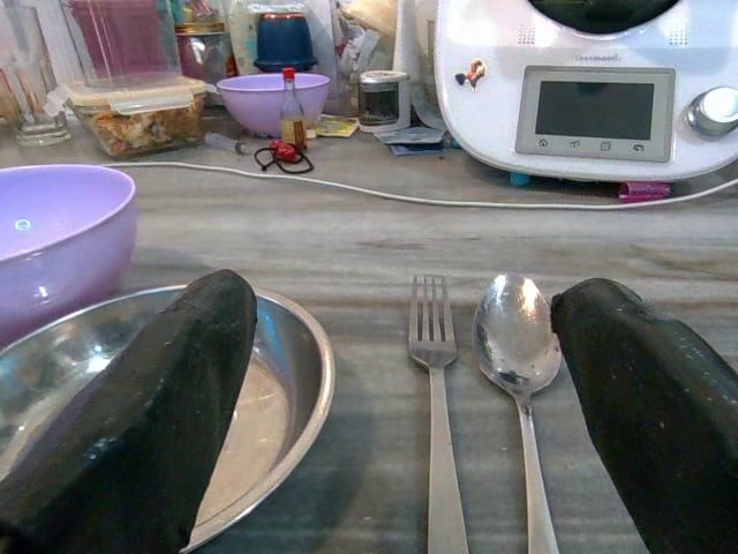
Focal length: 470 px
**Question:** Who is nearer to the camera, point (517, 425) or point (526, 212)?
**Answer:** point (517, 425)

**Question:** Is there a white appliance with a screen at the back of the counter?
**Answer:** Yes, a white appliance with a screen sits at the back right.

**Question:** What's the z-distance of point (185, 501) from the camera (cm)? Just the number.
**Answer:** 6.9

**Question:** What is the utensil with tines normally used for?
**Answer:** Picking up and eating food

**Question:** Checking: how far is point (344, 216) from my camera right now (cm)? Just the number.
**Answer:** 37.5

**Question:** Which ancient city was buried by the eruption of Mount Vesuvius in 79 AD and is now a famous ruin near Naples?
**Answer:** Pompeii

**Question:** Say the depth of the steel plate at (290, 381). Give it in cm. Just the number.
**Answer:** 19.3

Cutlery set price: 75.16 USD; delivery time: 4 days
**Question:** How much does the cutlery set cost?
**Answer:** 75.16 USD

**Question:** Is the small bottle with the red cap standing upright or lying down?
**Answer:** The small bottle is standing upright.

